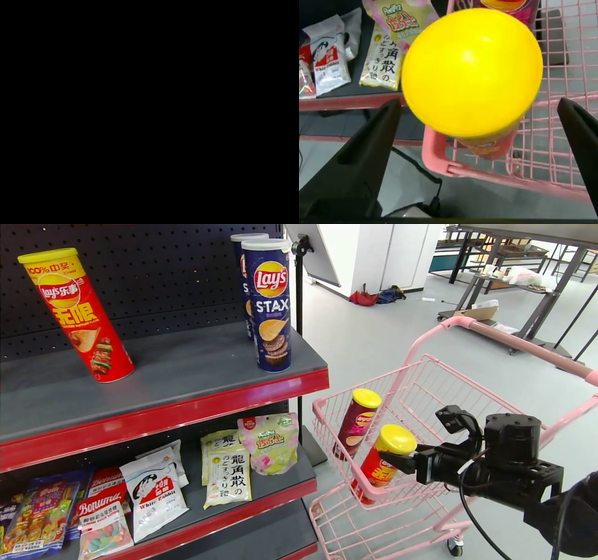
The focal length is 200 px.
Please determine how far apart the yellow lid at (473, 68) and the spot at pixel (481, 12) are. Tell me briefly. ~3.3 cm
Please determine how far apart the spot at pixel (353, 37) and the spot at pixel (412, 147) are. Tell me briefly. ~56.8 cm
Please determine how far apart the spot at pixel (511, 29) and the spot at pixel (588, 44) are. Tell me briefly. ~102.7 cm
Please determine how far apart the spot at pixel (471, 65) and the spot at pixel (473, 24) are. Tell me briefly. ~2.2 cm
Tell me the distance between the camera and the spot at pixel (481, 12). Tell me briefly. Estimated at 9.6 cm.
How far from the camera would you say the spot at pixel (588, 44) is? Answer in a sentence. I'd say 87.4 cm.
